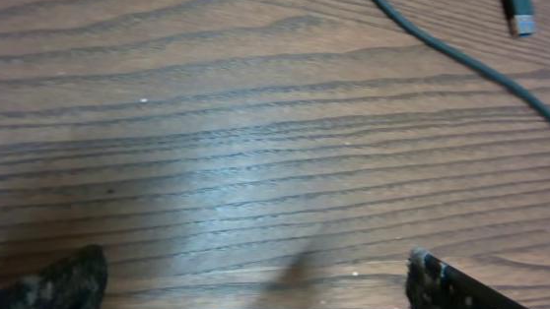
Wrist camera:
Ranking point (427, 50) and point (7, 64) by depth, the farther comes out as point (427, 50).
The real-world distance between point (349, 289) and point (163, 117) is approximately 10.6 centimeters.
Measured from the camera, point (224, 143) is 13.1 centimeters away.
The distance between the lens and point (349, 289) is 13.9 centimeters.
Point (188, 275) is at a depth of 11.6 centimeters.
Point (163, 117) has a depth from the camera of 12.4 centimeters.
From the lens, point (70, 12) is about 11.9 centimeters away.
